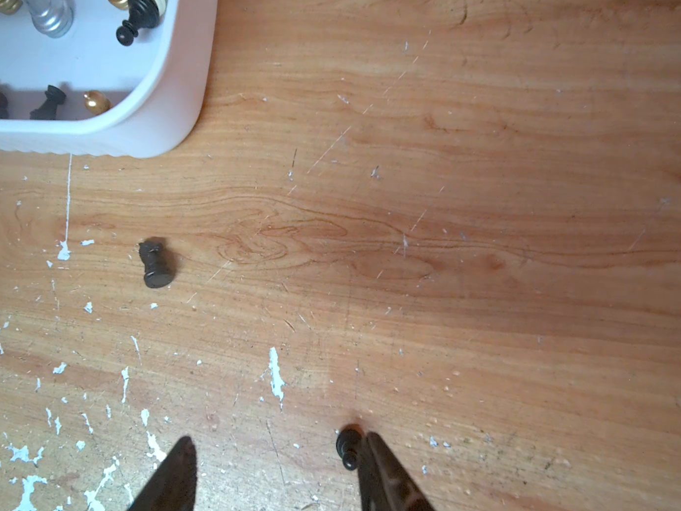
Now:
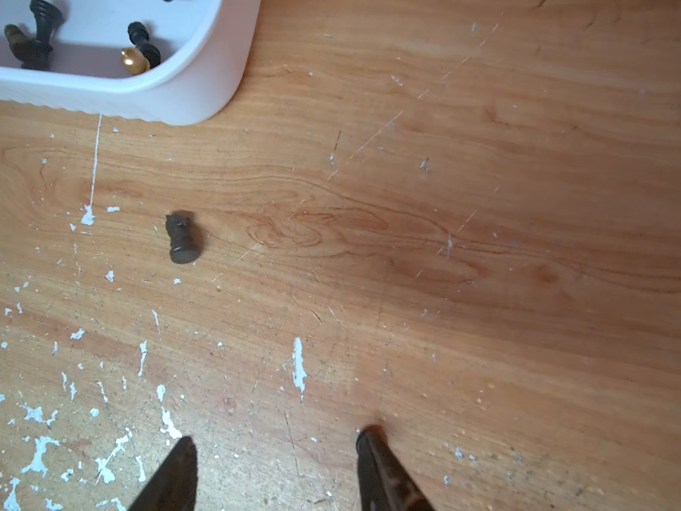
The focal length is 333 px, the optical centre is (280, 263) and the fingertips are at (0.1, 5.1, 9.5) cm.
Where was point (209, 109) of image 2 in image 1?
[173, 139]
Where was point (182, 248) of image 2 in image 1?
[156, 272]
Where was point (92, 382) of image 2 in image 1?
[77, 415]
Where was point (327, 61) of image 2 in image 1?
[279, 87]
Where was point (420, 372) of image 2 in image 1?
[390, 367]
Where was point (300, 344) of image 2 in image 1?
[275, 353]
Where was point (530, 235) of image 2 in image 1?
[476, 228]
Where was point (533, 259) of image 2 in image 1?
[481, 249]
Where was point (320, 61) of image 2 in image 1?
[272, 87]
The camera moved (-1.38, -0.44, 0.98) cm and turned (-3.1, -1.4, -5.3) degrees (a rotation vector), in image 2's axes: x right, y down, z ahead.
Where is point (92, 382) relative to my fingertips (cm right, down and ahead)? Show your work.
In image 1: (77, 415)
Lens distortion: small
Without the rotation = (77, 415) rotated by (3.1, 1.4, 5.3) degrees = (80, 374)
Shift in x = 80 - 92 = -12 px
Pixels from centre = 80 - 280 = -200 px
Depth = (focal length · move right - pixels from centre · move ahead) / shift = (333 · (-1.38) - (-200) · 0.98) / (-12) = (-459.54 - (-196)) / (-12) = -263.54 / (-12) = 22.0 cm
Right of the camera ≈ -12.4 cm
Down from the camera ≈ 7.3 cm
Offset = (right, down, depth) - fingertips = (-12.4, 7.3, 22.0) - (0.1, 5.1, 9.5) = (-12.5, 2.2, 12.5) cm
Between the fingers? no
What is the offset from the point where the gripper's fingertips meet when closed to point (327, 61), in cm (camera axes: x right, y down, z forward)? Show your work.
In image 1: (279, 87)
Lens distortion: small, but non-square pixels can throw off triangulation
Estimated depth ≈ 20.3 cm
Right of the camera ≈ 2.9 cm
Down from the camera ≈ -11.5 cm
Offset = (right, down, depth) - fingertips = (2.9, -11.5, 20.3) - (0.1, 5.1, 9.5) = (2.8, -16.6, 10.8) cm
Between the fingers? no
